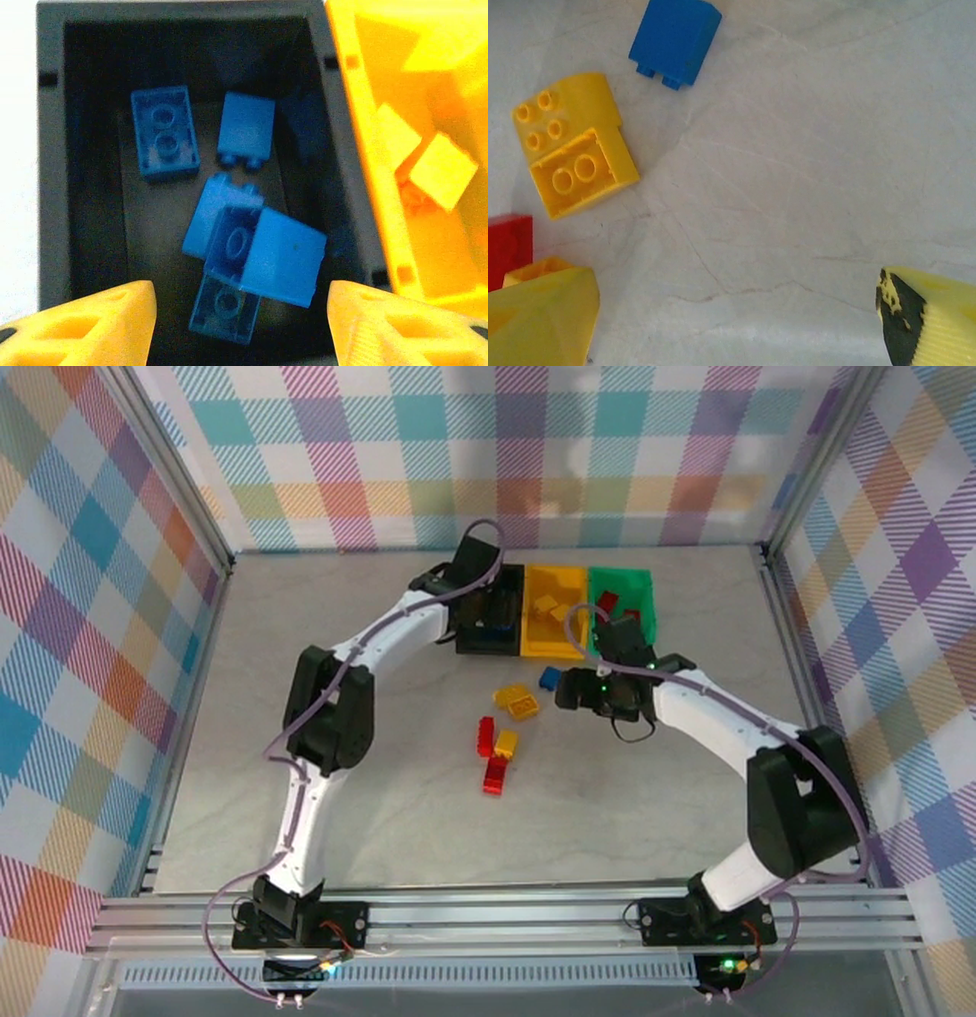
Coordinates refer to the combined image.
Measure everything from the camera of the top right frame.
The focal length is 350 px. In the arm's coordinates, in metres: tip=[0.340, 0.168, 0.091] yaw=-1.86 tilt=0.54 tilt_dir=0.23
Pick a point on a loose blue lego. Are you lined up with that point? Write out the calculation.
Loose blue lego: at (675, 36)
Going straight down, the gripper lands at: (782, 227)
Error right in the picture ≈ -0.046 m
Error up in the picture ≈ 0.089 m
Picture right, in the arm's axes = (cos(yaw), sin(yaw)) = (cos(-1.86), sin(-1.86)) = (-0.285, -0.958)
Picture up, in the arm's axes = (-sin(yaw), cos(yaw)) = (0.958, -0.285)
Move = error right * picture right + error up * picture up = -0.046 * (-0.285, -0.958) + 0.089 * (0.958, -0.285) = (0.098, 0.019) m
Target = tip + move = (0.340, 0.168) + (0.098, 0.019) = (0.438, 0.187) m
Length of the move = sqrt(0.098^2 + 0.019^2) = 0.100 m
Lined up (within 0.02 m)? 0.100 >= 0.02, so no
